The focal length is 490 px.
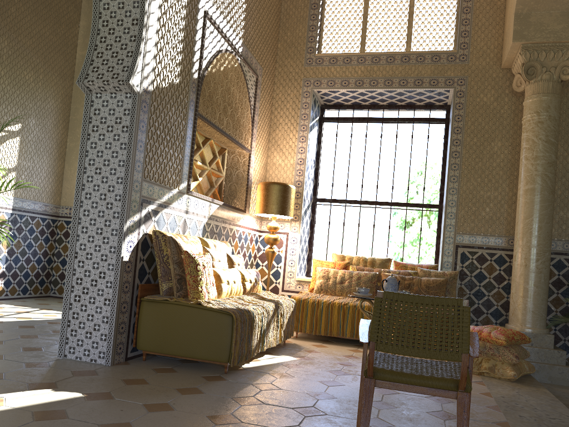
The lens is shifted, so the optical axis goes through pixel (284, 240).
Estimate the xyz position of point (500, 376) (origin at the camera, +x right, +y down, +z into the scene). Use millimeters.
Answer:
(2939, 1839, 6699)

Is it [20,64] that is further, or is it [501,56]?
[20,64]

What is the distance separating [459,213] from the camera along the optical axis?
9.39 m

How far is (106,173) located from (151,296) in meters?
1.53

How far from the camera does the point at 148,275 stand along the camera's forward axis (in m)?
6.17

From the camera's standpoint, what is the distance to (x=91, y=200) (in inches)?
224

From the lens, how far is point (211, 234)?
7.96 meters

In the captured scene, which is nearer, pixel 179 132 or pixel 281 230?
pixel 179 132

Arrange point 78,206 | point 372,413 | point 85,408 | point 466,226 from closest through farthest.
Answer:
point 85,408, point 372,413, point 78,206, point 466,226

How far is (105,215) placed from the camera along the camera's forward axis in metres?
5.63

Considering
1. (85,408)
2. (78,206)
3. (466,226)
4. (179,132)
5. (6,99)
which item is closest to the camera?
(85,408)

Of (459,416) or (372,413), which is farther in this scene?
(372,413)

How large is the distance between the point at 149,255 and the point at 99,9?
9.74ft

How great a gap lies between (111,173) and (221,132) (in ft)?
8.95

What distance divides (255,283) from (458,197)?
437 cm

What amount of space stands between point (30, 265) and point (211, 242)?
5.83 m

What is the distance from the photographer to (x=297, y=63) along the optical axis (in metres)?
10.4

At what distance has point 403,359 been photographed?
3923 millimetres

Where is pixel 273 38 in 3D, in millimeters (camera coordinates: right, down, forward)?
(-236, -4206, 10204)

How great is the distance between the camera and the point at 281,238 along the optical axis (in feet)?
33.7

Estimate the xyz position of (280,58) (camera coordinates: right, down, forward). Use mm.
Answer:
(-77, -3910, 10524)

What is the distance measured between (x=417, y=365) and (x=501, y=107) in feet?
23.8

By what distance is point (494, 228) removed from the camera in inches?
363
